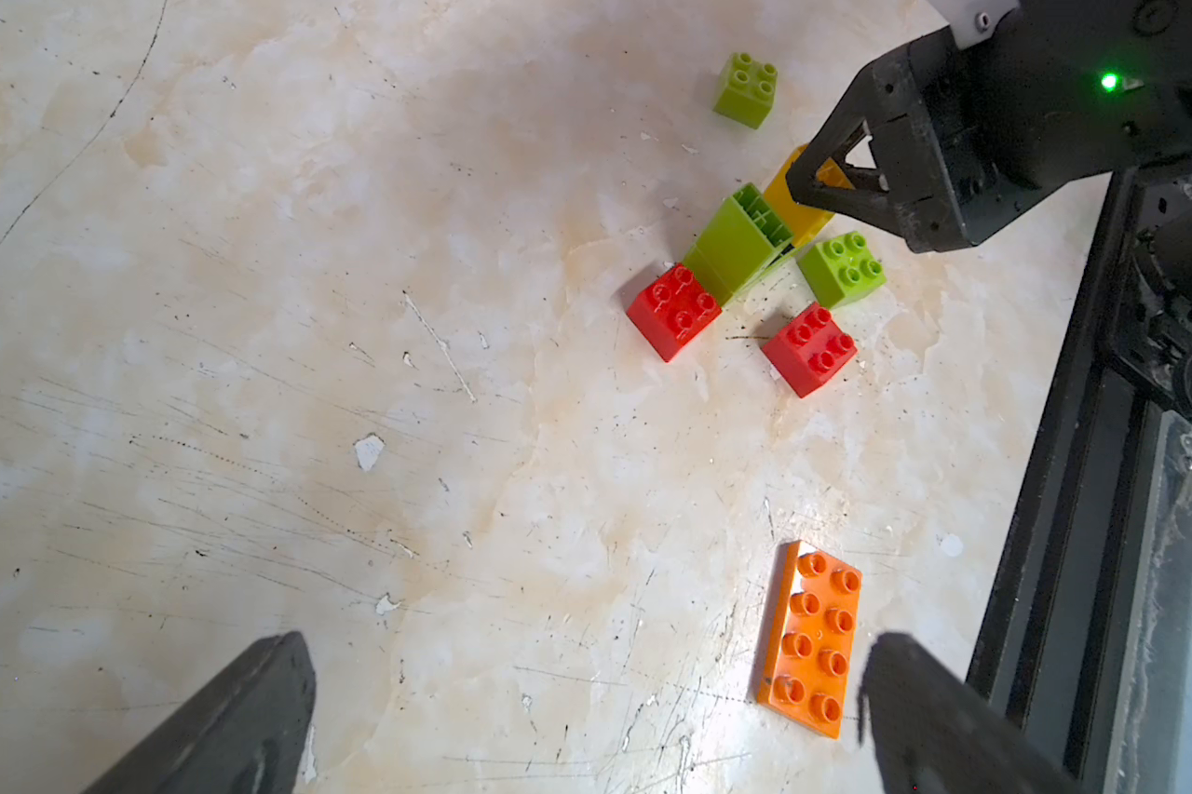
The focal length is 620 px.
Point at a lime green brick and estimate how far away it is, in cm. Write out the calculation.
Location: (746, 239)
Endpoints: (696, 278), (773, 212)
Apparent size = √((773 − 696)² + (278 − 212)²) = 101 px
Real size ≈ 4.5 cm
Distance from the camera = focal length × real size ÷ apparent size = 620 × 4.5 ÷ 101 = 27.6 cm
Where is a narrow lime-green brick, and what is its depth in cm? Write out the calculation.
Location: (839, 266)
Endpoints: (810, 286), (871, 253)
Apparent size = √((871 − 810)² + (286 − 253)²) = 69 px
Real size ≈ 3.7 cm
Distance from the camera = focal length × real size ÷ apparent size = 620 × 3.7 ÷ 69 = 33.2 cm
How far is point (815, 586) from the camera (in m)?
0.266
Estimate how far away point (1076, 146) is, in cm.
19.0
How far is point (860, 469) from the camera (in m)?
0.307
